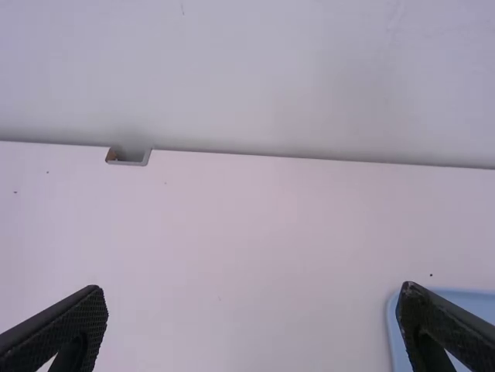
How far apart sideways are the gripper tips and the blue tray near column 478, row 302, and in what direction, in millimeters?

Right: 255 millimeters.

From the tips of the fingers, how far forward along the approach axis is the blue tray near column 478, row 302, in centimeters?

17.8 centimeters.

